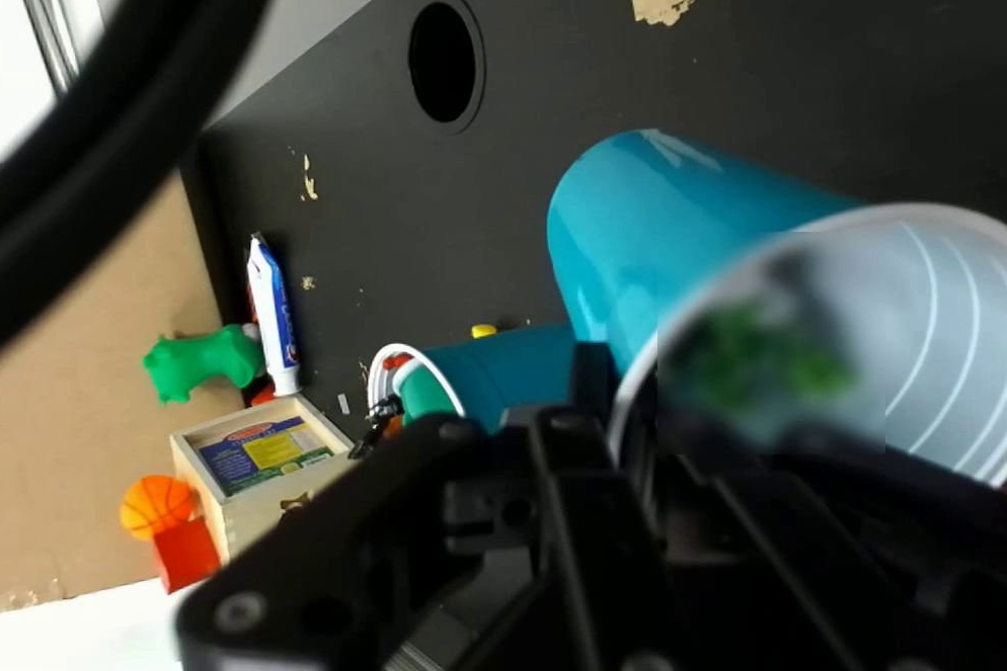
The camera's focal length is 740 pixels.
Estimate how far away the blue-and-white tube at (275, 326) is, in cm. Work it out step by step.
True span ~ 17.3 cm
Edge pixels: (255, 234), (290, 394)
Span in the image = sqrt((290 - 255)**2 + (394 - 234)**2) = 164 px
Distance from the camera = focal length * true span / span in the image = 740 * 17.3 / 164 = 78.1 cm
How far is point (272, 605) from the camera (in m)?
0.09
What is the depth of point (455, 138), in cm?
47.4
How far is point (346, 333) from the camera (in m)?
0.67
